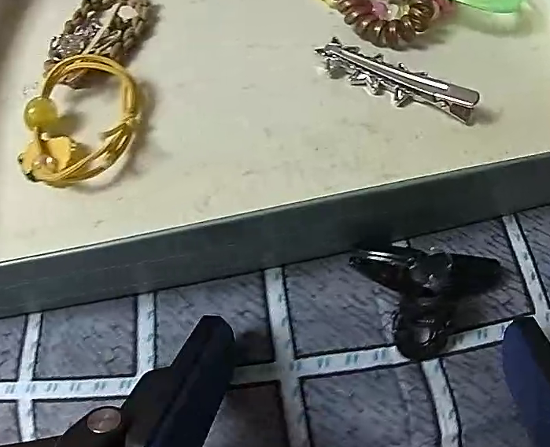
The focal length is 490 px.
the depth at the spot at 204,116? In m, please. Around 0.171 meters.
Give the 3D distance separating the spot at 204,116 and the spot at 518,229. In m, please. Around 0.116 meters.
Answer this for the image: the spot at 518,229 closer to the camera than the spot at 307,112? Yes.
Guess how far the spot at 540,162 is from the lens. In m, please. Around 0.119 meters.
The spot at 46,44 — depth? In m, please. Around 0.203 meters.
